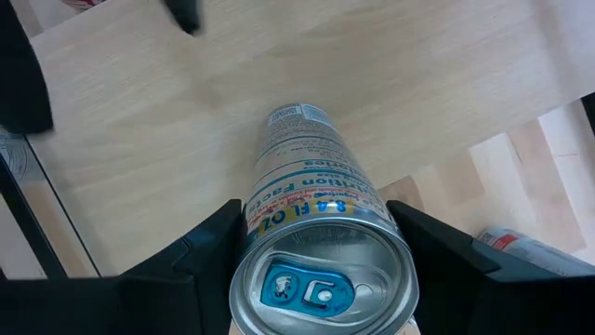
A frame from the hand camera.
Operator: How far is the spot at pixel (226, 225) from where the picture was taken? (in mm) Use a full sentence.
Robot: The camera's distance to the spot at pixel (226, 225) comes out to 83 mm.
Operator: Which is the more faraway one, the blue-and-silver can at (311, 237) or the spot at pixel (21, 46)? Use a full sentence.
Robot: When the blue-and-silver can at (311, 237) and the spot at pixel (21, 46) are compared by camera distance, the farther is the spot at pixel (21, 46).
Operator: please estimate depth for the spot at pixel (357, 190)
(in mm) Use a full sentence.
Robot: The spot at pixel (357, 190) appears at a camera distance of 87 mm.
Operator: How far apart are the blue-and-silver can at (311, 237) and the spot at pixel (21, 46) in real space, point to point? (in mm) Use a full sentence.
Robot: In the real scene, the blue-and-silver can at (311, 237) and the spot at pixel (21, 46) are separated by 112 mm, point to point.
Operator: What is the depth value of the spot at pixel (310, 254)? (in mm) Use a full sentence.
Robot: The distance between the lens and the spot at pixel (310, 254) is 77 mm.
